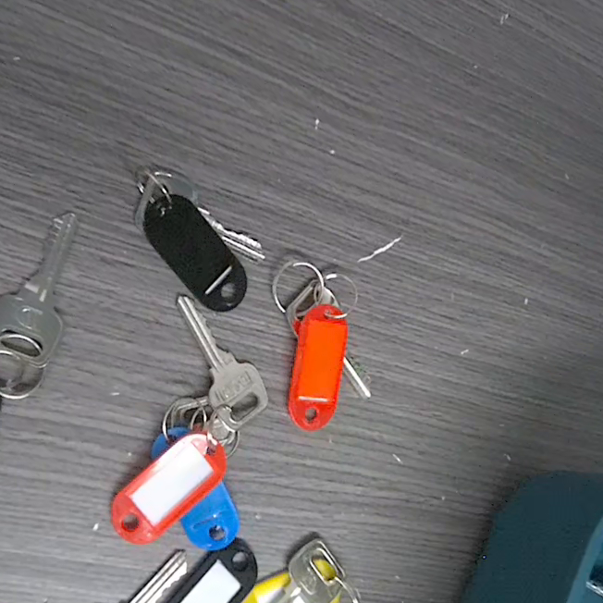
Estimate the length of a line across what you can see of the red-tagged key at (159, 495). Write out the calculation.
Physical span ≈ 4.9 cm
Opposite edges: (119, 533), (217, 443)
Span in the image = √((217 − 119)² + (533 − 443)²) = 133 px
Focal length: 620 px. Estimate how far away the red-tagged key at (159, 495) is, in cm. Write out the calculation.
Distance = focal length × physical span ÷ span in the image = 620 × 4.9 ÷ 133 = 22.8 cm
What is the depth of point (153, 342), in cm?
23.7
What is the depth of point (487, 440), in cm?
29.2
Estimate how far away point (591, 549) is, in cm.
22.8
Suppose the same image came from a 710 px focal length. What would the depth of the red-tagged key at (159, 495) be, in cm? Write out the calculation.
Distance = focal length × physical span ÷ span in the image = 710 × 4.9 ÷ 133 = 26.2 cm
